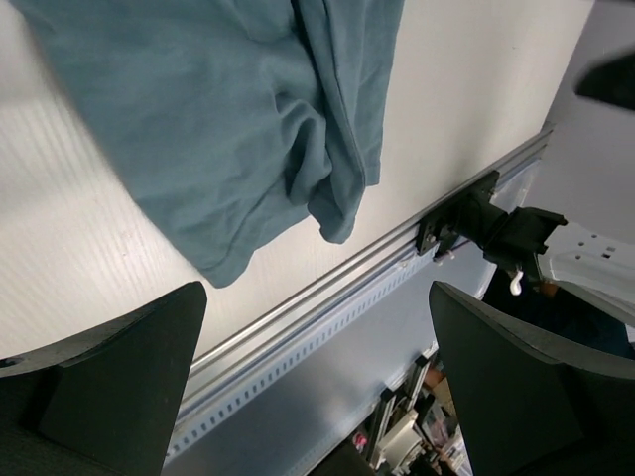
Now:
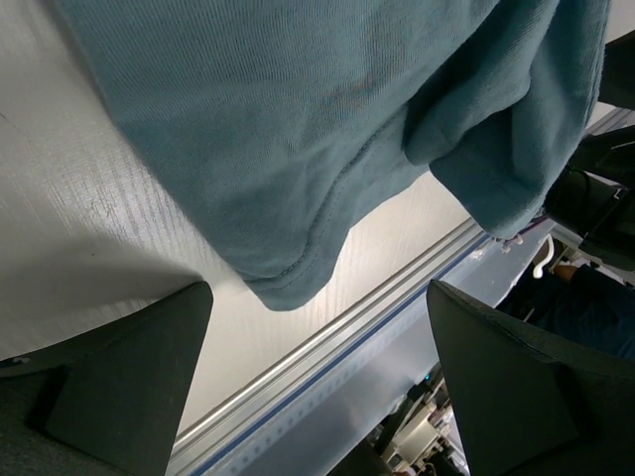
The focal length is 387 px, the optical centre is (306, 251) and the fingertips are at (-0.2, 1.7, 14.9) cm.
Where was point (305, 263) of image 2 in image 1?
[228, 259]
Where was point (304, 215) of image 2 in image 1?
[226, 235]
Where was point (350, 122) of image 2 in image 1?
[244, 189]
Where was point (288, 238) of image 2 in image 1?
[216, 246]
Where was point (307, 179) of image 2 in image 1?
[226, 217]
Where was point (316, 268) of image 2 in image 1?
[235, 262]
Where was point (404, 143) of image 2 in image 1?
[287, 195]
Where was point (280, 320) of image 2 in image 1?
[227, 301]
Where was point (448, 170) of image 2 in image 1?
[315, 208]
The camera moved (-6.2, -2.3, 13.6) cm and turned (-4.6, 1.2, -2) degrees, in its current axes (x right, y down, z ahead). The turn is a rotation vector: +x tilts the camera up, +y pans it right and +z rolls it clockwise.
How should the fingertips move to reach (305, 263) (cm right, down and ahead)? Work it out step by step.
In image 1: (228, 259)
Lens distortion: small
Without the rotation = (228, 259) rotated by (4.6, -1.2, 2) degrees = (220, 225)
Shift in x = 220 − 305 = -85 px
Pixels from centre = 220 − 306 = -86 px
Depth = (focal length × move right − pixels from centre × move ahead) / shift = (387 × (-6.2) − (-86) × 13.6) / (-85) = (-2399.4 − (-1169.6)) / (-85) = -1229.8 / (-85) = 14.5 cm
Right of the camera = (x − centre x) × depth / focal length = (305 − 306) × 14.5 / 387 = 0.0 cm
Down from the camera = (y − centre y) × depth / focal length = (263 − 251) × 14.5 / 387 = 0.4 cm
From the fingertips = (right, down, depth) − fingertips = (0.0, 0.4, 14.5) − (-0.2, 1.7, 14.9) = (0.2, -1.3, -0.4) cm
If I closed now, would that point be between the fingertips? maybe
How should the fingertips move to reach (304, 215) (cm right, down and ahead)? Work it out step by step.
In image 1: (226, 235)
Lens distortion: small
Without the rotation = (226, 235) rotated by (4.6, -1.2, 2) degrees = (218, 201)
Shift in x = 218 − 304 = -86 px
Pixels from centre = 218 − 306 = -88 px
Depth = (focal length × move right − pixels from centre × move ahead) / shift = (387 × (-6.2) − (-88) × 13.6) / (-86) = (-2399.4 − (-1196.8)) / (-86) = -1202.6 / (-86) = 14.0 cm
Right of the camera = (x − centre x) × depth / focal length = (304 − 306) × 14.0 / 387 = -0.1 cm
Down from the camera = (y − centre y) × depth / focal length = (215 − 251) × 14.0 / 387 = -1.3 cm
From the fingertips = (right, down, depth) − fingertips = (-0.1, -1.3, 14.0) − (-0.2, 1.7, 14.9) = (0.1, -3.0, -0.9) cm
If I closed now, would that point be between the fingertips? no
